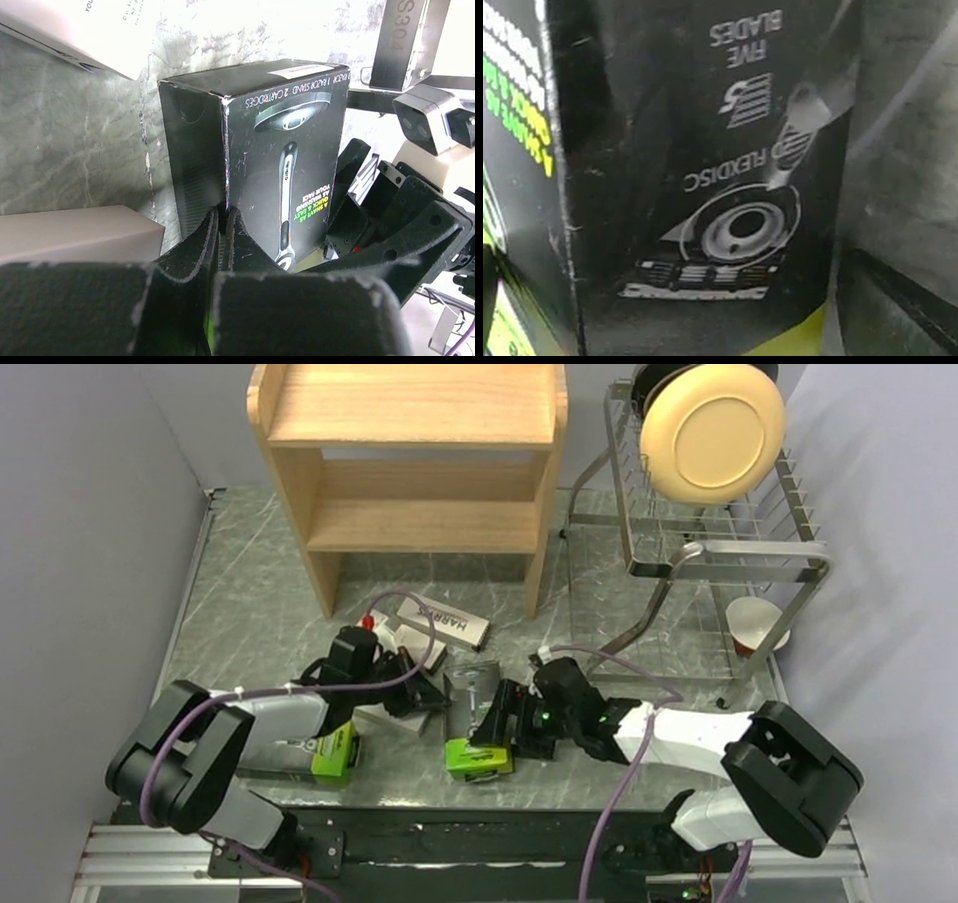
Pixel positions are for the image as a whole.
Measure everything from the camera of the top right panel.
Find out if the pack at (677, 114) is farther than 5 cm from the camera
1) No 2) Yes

2)

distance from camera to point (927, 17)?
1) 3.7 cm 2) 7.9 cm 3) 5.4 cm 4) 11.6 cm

4)

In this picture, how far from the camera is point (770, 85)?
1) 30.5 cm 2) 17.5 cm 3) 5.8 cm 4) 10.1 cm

4)

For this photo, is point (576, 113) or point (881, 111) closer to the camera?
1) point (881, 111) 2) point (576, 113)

2)

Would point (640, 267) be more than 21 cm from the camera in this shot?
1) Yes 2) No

2)

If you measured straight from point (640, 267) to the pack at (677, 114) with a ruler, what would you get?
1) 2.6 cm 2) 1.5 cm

1)

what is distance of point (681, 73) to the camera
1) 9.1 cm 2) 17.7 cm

1)

